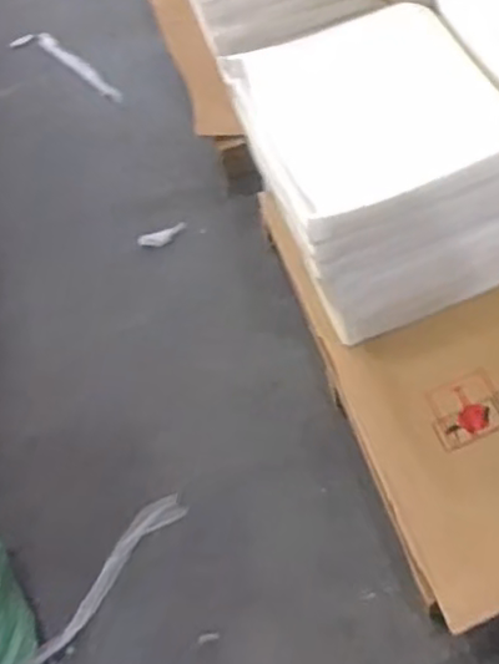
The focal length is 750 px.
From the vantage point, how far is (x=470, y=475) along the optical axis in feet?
4.596

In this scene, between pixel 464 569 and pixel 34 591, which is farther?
pixel 34 591

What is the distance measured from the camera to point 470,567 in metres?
1.344

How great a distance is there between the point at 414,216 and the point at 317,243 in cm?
18.0

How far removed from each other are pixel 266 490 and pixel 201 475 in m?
0.144

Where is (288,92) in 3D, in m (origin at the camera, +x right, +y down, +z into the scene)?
(0.069, -0.445, 1.365)

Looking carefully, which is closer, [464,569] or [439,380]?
[464,569]

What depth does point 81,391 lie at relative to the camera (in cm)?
179.4

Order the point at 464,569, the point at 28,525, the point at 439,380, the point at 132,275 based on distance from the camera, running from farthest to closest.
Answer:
1. the point at 132,275
2. the point at 28,525
3. the point at 439,380
4. the point at 464,569

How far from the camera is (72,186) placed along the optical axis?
1999 millimetres

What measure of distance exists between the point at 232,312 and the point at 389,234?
57.9cm

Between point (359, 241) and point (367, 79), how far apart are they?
0.344m

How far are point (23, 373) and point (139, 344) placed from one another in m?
0.248

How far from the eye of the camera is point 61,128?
209.1 cm

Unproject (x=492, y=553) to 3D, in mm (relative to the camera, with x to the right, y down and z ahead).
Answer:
(418, 370, 1346)

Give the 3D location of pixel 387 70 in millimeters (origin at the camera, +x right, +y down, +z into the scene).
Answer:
(256, -491, 1348)

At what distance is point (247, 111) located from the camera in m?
1.400

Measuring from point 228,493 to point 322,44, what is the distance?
0.889m

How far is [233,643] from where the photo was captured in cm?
146.7

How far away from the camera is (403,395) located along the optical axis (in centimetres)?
147.7

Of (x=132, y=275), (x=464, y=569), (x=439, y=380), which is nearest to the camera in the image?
(x=464, y=569)

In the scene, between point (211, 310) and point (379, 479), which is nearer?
point (379, 479)

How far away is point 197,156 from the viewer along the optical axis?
6.497 feet
